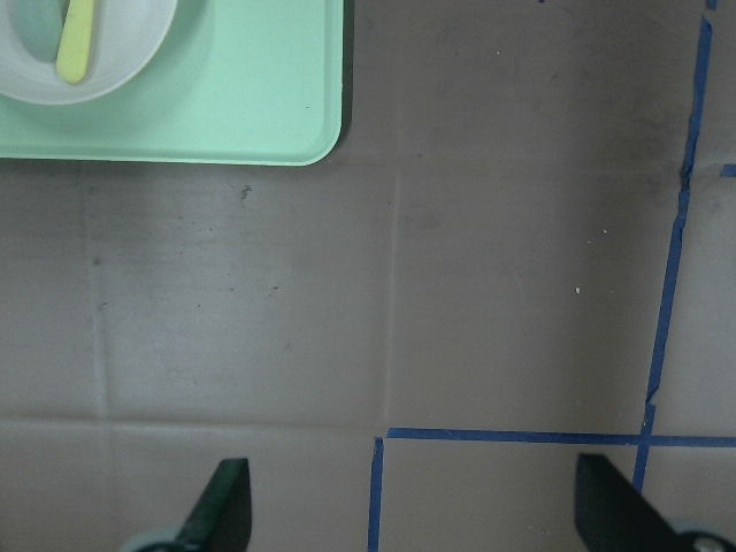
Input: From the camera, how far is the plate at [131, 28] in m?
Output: 0.403 meters
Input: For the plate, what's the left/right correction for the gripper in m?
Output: left: 0.193 meters
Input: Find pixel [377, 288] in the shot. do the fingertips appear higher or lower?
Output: lower
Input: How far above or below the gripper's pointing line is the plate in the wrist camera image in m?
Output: up: 0.217 meters
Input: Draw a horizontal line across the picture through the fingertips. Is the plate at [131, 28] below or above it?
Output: above
